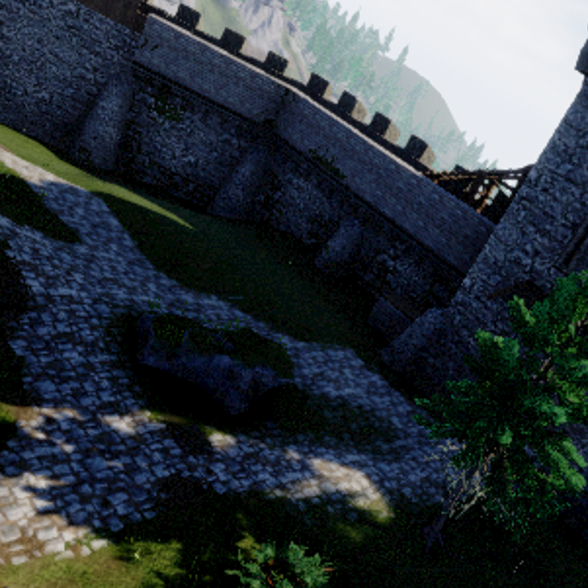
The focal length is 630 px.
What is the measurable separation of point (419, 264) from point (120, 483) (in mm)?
19351

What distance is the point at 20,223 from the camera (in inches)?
853

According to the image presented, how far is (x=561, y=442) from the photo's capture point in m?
14.0

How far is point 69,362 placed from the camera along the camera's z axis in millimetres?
17802

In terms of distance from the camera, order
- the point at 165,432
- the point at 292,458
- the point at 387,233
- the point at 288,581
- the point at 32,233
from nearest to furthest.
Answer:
1. the point at 288,581
2. the point at 165,432
3. the point at 292,458
4. the point at 32,233
5. the point at 387,233

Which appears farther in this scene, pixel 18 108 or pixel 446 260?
pixel 18 108

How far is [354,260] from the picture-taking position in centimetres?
3315

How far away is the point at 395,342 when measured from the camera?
26.5 metres

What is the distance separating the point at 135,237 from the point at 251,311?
18.5 ft

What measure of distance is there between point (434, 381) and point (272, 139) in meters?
18.8

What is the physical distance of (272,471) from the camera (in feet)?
56.6

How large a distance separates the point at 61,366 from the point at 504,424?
457 inches

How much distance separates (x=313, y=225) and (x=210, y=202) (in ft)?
24.9

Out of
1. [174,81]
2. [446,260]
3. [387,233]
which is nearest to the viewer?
[446,260]

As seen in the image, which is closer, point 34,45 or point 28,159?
point 28,159

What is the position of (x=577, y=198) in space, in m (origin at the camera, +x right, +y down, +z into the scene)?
(10.46, -3.53, 21.72)

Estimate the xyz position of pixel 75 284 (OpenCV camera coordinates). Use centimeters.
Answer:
(-654, -29, 2051)

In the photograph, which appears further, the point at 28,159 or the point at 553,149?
the point at 28,159

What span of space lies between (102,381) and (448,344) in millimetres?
13726

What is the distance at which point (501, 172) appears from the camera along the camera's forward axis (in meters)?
28.1

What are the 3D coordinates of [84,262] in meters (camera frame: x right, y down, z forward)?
(-6.77, -1.03, 22.21)

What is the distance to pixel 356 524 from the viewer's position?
1679cm

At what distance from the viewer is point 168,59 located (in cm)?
3587
